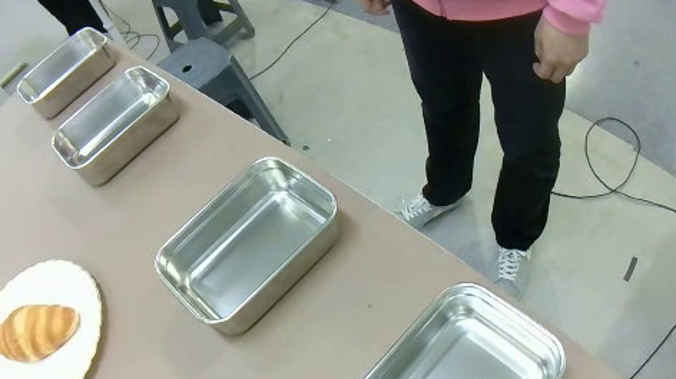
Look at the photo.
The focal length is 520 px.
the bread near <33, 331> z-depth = 57 cm.
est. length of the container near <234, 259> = 19 cm.
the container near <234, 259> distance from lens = 58 cm.
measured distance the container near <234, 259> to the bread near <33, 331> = 27 cm.
